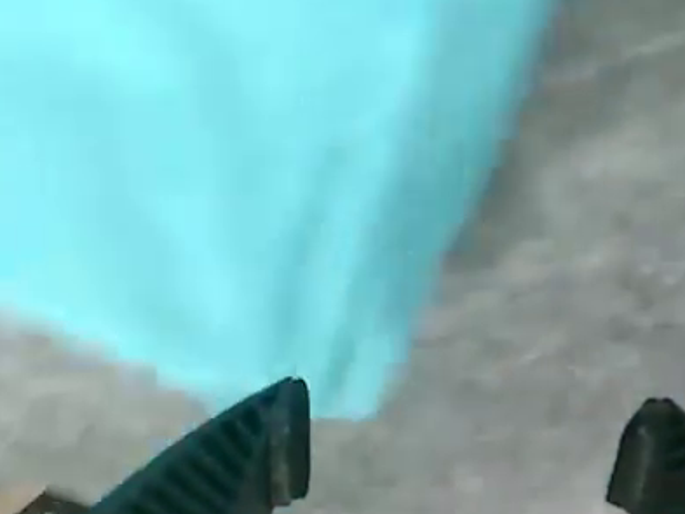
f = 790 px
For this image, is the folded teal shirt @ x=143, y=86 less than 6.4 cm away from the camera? Nope
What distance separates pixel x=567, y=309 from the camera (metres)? 0.178 m
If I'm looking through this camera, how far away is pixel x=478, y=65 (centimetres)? 14.7 cm
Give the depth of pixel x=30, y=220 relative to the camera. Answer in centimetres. 18.6 cm
